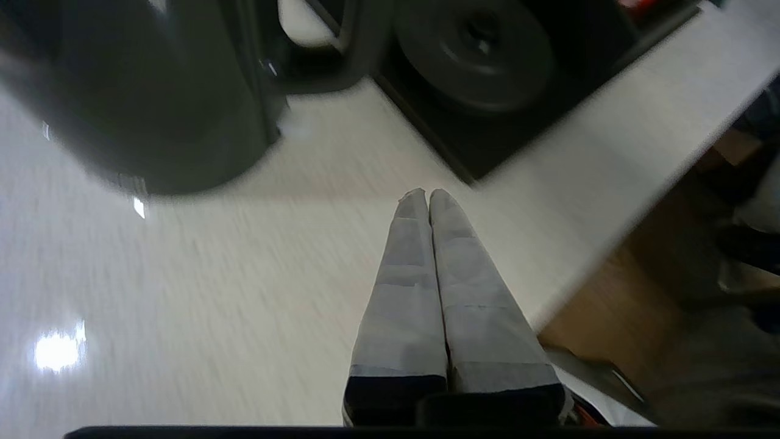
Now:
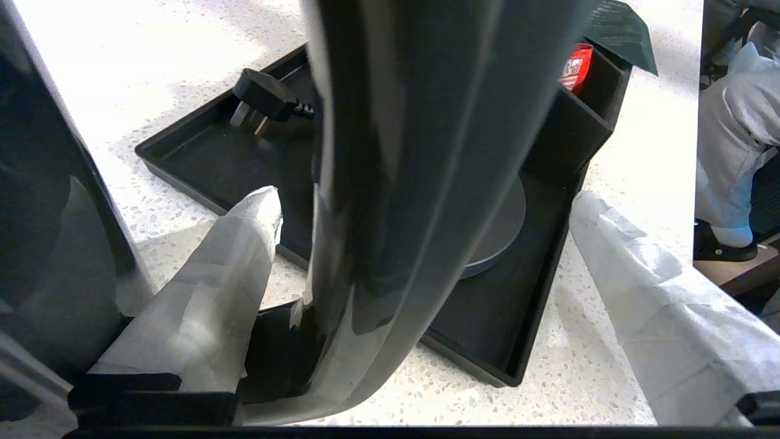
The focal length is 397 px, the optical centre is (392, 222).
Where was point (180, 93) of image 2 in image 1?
out of view
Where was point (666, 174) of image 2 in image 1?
[696, 112]
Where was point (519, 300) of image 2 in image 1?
[511, 146]
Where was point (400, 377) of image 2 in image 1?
[410, 160]
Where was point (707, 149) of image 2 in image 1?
out of view
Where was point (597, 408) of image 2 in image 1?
[533, 227]
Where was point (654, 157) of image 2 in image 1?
[695, 95]
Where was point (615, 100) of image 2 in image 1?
[659, 20]
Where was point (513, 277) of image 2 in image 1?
[514, 131]
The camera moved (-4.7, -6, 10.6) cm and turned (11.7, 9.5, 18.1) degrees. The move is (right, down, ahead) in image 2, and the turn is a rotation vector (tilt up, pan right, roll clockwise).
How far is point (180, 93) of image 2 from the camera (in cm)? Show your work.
In image 1: out of view, so can't triangulate
Depth by eye ≈ 30.2 cm
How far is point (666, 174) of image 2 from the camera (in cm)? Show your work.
In image 1: (696, 112)
Lens distortion: small
Corrected for the turn = (696, 112) rotated by (-11.7, -9.5, -18.1) degrees = (562, 135)
Shift in x = 562 − 666 = -104 px
Pixels from centre = 562 − 392 = 170 px
Depth = (focal length × move right − pixels from centre × move ahead) ÷ shift = (397 × (-4.7) − 170 × 10.6) ÷ (-104) = (-1865.9 − 1802) ÷ (-104) = -3667.9 ÷ (-104) = 35.3 cm
